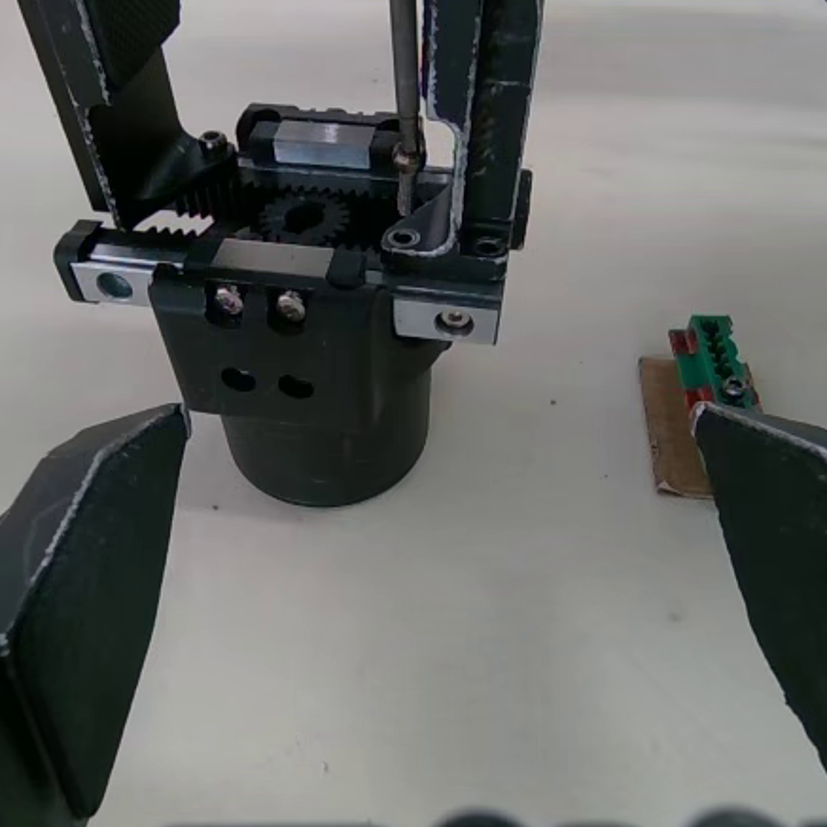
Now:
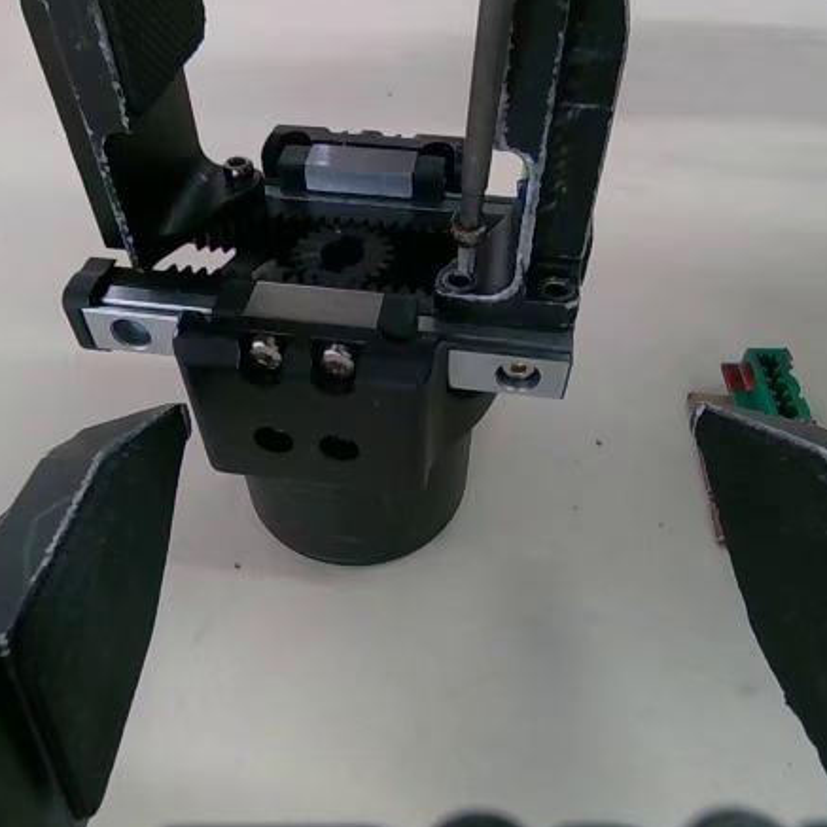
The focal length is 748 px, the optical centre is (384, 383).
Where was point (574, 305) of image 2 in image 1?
[503, 261]
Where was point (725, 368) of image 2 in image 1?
[672, 334]
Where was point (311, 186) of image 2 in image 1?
[279, 158]
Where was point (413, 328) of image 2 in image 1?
[360, 278]
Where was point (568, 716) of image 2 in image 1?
[507, 638]
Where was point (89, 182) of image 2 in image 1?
[77, 151]
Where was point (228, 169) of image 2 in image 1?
[203, 142]
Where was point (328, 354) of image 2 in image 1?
[282, 300]
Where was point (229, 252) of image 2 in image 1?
[207, 219]
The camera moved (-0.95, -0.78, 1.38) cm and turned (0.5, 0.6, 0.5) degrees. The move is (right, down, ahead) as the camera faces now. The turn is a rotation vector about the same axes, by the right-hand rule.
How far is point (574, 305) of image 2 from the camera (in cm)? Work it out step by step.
In image 1: (503, 261)
Lens distortion: small
Corrected for the turn = (503, 261) rotated by (-0.5, -0.6, -0.5) degrees = (494, 267)
Disparity in x = 494 - 574 = -80 px
Pixels from centre = 494 - 384 = 110 px
Depth = (focal length * move right - pixels from centre * move ahead) / disparity = (748 * (-0.95) - 110 * 1.38) / (-80) = (-710.6 - 151.8) / (-80) = -862.4 / (-80) = 10.8 cm
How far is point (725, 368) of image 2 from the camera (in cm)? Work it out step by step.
In image 1: (672, 334)
Lens distortion: small
Corrected for the turn = (672, 334) rotated by (-0.5, -0.6, -0.5) degrees = (662, 338)
Disparity in x = 662 - 725 = -63 px
Pixels from centre = 662 - 384 = 278 px
Depth = (focal length * move right - pixels from centre * move ahead) / disparity = (748 * (-0.95) - 278 * 1.38) / (-63) = (-710.6 - 383.64) / (-63) = -1094.24 / (-63) = 17.4 cm
